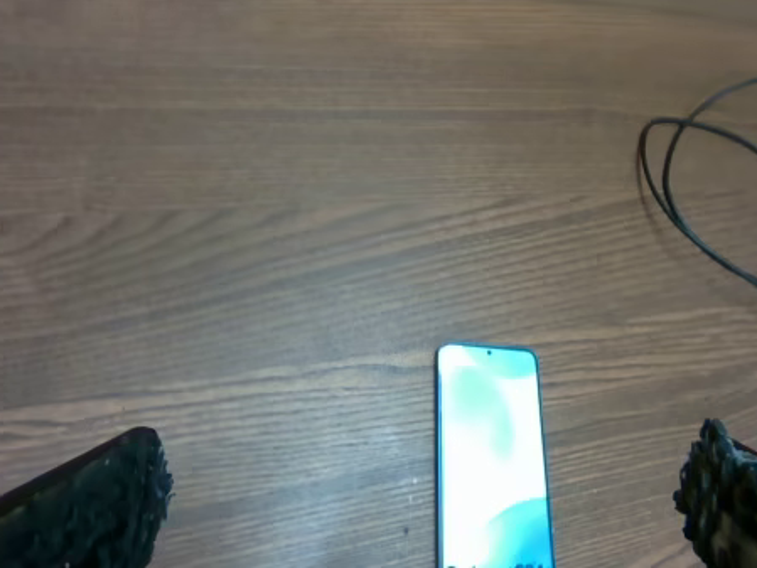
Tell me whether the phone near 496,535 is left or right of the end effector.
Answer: Right
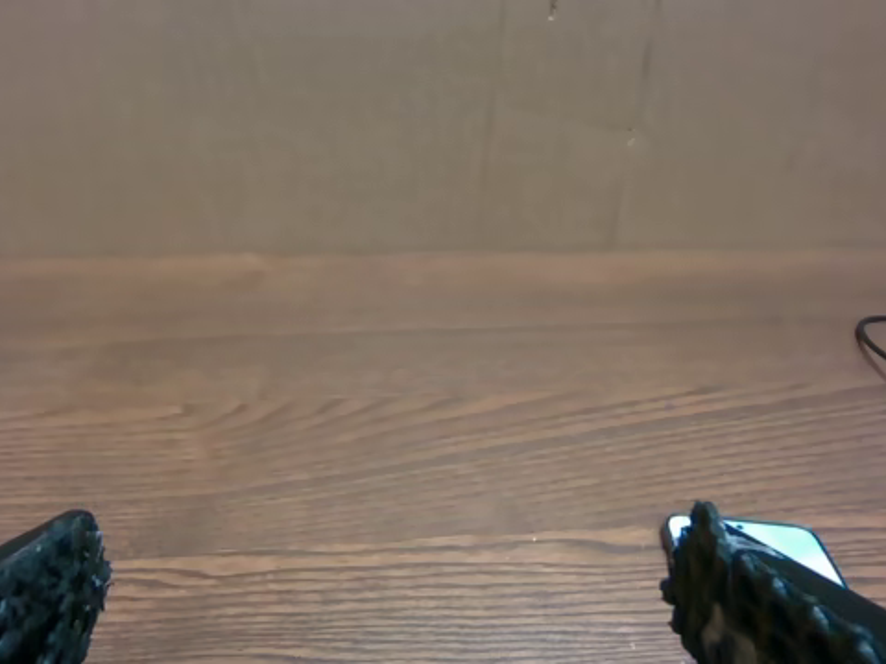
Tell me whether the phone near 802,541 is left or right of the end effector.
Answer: Right
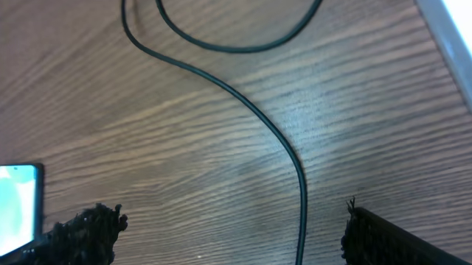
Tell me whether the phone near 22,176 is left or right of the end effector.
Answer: Left
